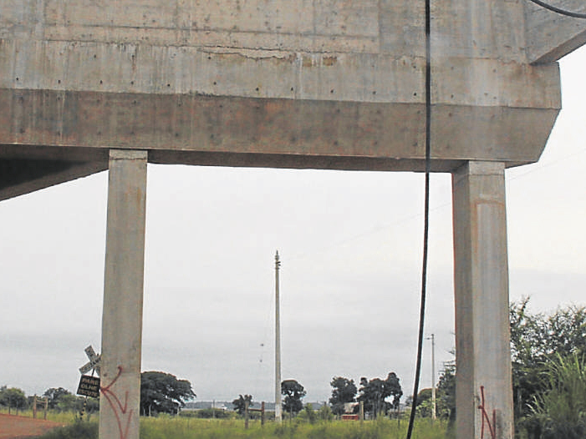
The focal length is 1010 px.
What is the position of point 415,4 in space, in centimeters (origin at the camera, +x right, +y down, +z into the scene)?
(236, -416, 1966)

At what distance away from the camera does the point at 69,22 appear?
59.9 feet

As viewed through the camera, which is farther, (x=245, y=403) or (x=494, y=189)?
(x=245, y=403)

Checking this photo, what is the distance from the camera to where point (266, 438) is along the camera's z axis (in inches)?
1272

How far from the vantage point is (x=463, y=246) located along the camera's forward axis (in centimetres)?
1996

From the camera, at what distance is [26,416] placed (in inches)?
1888

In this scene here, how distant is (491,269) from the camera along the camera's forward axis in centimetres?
1948

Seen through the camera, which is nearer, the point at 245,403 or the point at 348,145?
the point at 348,145

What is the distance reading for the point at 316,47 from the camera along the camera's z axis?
1904 cm

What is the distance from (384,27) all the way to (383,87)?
1.20 m

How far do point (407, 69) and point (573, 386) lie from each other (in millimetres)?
16077

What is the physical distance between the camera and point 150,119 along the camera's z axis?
1844cm

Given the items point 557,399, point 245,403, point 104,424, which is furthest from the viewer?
point 245,403

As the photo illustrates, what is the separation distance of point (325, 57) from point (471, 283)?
16.6ft

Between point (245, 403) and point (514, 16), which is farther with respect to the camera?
point (245, 403)

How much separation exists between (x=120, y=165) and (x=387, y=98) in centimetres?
514

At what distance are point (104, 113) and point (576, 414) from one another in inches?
752

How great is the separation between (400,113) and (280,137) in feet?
7.51

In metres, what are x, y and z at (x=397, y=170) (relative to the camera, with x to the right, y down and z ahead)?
(2.05, -0.98, 20.39)

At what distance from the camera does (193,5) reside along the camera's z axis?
1874 centimetres

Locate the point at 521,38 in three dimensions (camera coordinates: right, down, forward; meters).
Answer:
(4.37, -3.51, 19.94)

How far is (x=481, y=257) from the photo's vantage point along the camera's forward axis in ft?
64.0

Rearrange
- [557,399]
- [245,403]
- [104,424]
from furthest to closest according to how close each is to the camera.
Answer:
1. [245,403]
2. [557,399]
3. [104,424]
